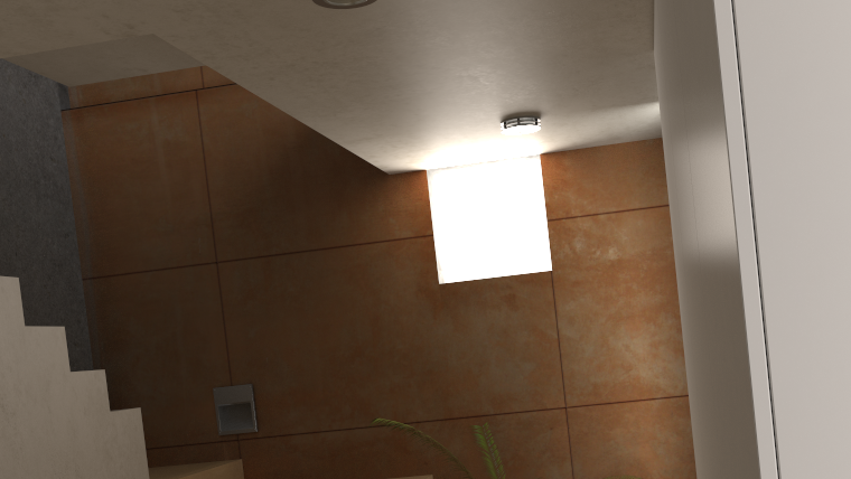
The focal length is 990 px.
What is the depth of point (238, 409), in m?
5.395
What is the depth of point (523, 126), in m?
4.292
